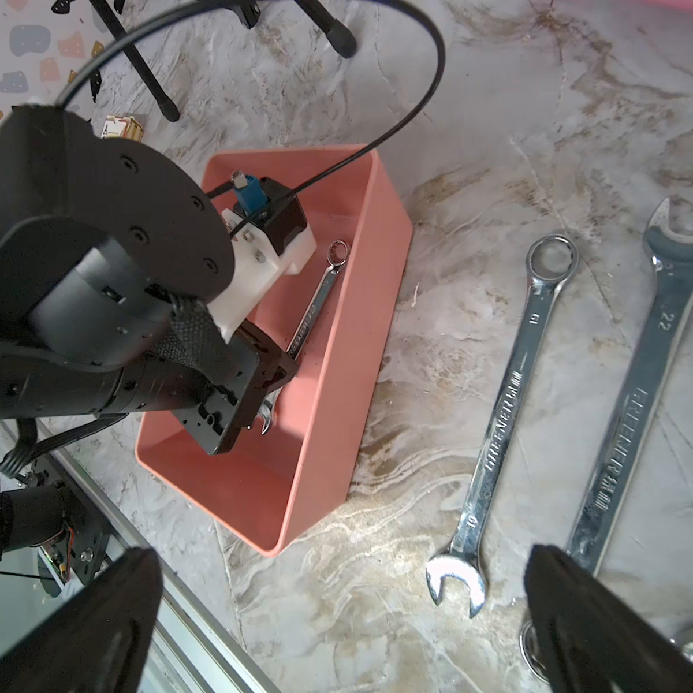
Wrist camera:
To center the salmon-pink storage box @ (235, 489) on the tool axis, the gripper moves 85 millimetres left and 136 millimetres down.
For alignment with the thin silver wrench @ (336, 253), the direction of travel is left.
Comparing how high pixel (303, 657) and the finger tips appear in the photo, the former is lower.
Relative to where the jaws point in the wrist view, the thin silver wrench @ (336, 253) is 6 millimetres up.
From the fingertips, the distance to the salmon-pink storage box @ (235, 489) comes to 223 millimetres.
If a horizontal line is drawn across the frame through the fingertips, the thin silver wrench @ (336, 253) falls above it.
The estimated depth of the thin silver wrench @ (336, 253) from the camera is 327 millimetres.
